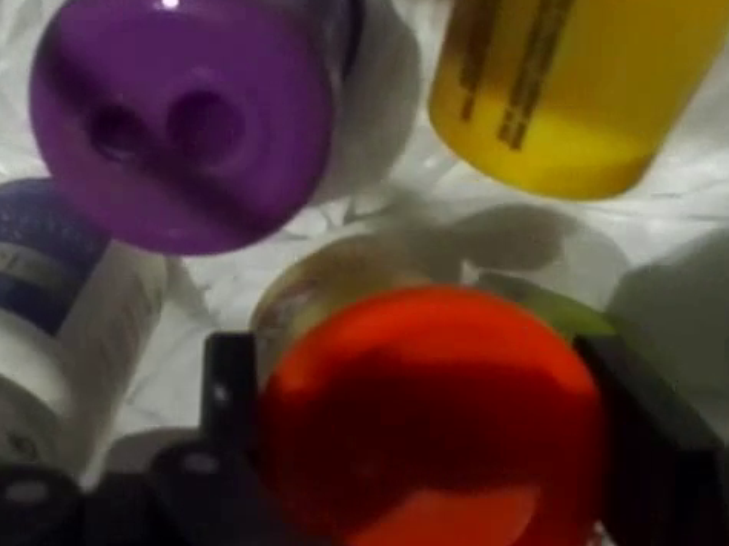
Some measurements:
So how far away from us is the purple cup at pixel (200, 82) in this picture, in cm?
15 cm
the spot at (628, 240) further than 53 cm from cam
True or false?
false
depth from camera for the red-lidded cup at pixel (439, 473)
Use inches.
6 in
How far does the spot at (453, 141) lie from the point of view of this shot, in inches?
7 in
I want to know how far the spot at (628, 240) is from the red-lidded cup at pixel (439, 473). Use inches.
3 in
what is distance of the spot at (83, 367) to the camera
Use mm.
188 mm
